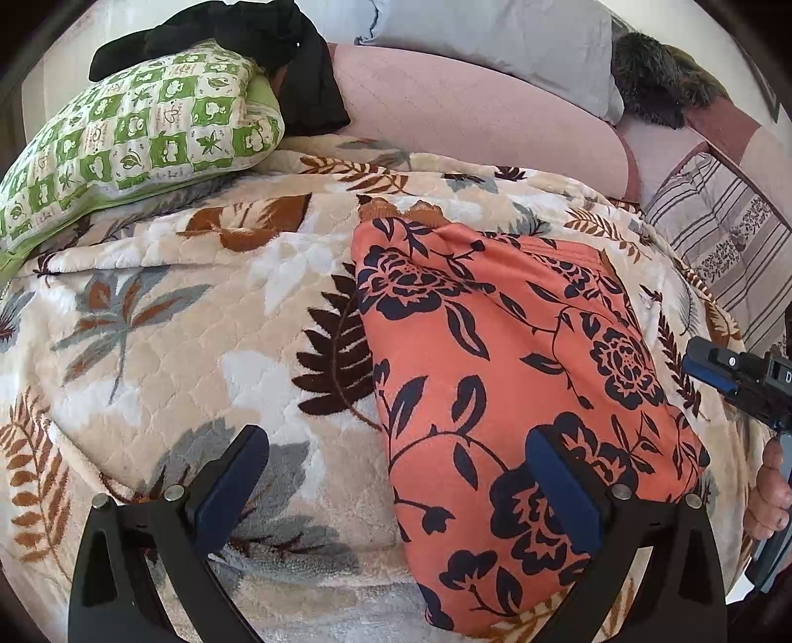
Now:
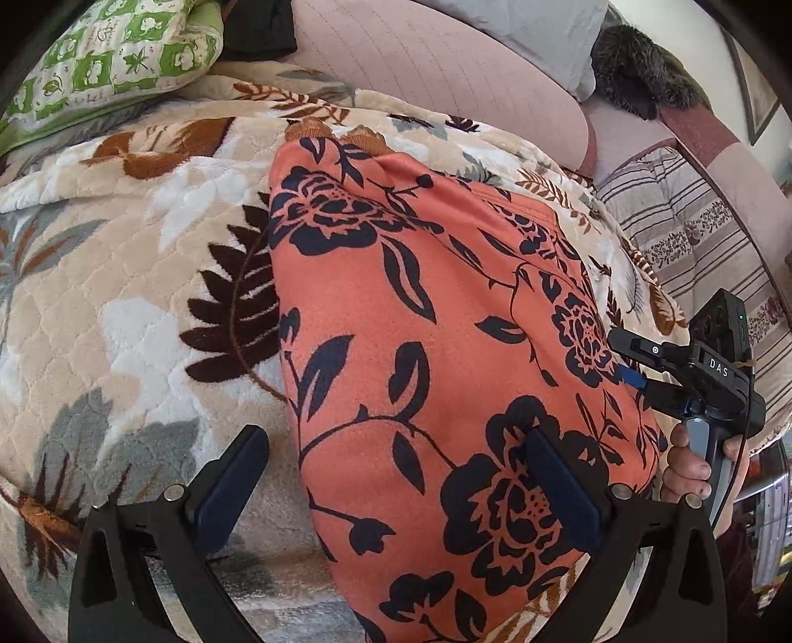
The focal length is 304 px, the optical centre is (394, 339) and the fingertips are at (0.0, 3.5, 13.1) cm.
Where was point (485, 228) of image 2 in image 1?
[532, 280]
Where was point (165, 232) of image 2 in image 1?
[268, 298]
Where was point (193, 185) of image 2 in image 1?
[286, 258]
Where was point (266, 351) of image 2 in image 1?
[362, 391]
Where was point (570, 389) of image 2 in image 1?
[606, 410]
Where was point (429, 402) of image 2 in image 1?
[484, 420]
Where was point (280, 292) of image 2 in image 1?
[372, 348]
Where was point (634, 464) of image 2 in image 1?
[667, 474]
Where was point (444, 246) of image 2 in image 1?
[495, 303]
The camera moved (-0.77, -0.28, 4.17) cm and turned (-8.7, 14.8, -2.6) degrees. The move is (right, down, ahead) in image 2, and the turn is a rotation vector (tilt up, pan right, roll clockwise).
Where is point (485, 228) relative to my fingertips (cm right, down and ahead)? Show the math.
Match in image 1: (532, 280)
Lens distortion: too large to triangulate
Estimated depth ≈ 18.9 cm
Right of the camera ≈ 6.1 cm
Down from the camera ≈ -7.5 cm
Offset = (right, down, depth) − fingertips = (6.1, -7.5, 18.9) − (0.0, 3.5, 13.1) = (6.1, -11.0, 5.8) cm
Is that point where the fingertips would close? no
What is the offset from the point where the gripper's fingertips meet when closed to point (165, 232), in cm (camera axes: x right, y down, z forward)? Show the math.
Match in image 1: (268, 298)
Lens distortion: too large to triangulate
Estimated depth ≈ 13.2 cm
Right of the camera ≈ -13.4 cm
Down from the camera ≈ -6.3 cm
Offset = (right, down, depth) − fingertips = (-13.4, -6.3, 13.2) − (0.0, 3.5, 13.1) = (-13.4, -9.8, 0.1) cm
Is that point where the fingertips would close? no
